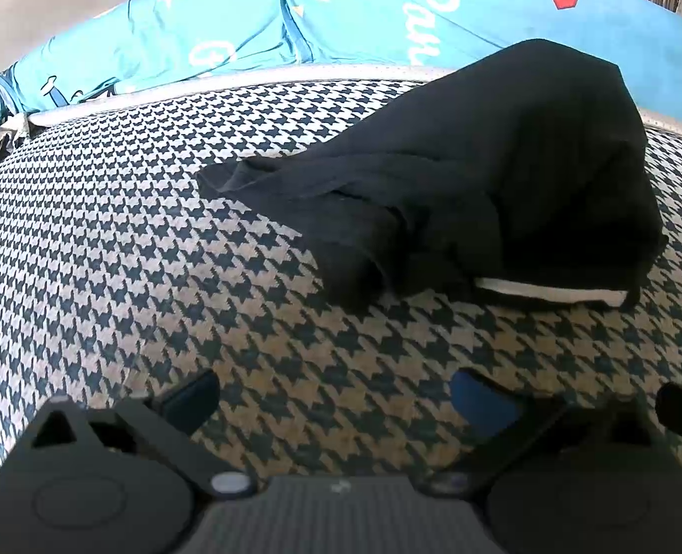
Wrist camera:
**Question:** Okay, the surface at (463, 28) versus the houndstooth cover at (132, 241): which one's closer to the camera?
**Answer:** houndstooth cover at (132, 241)

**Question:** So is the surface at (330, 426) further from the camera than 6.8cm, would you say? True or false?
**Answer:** True

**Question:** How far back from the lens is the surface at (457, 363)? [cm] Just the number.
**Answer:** 17.8

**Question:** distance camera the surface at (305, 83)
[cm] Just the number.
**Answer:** 39.2

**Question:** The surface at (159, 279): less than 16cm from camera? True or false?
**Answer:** False

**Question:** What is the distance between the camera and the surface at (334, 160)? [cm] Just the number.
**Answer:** 19.1

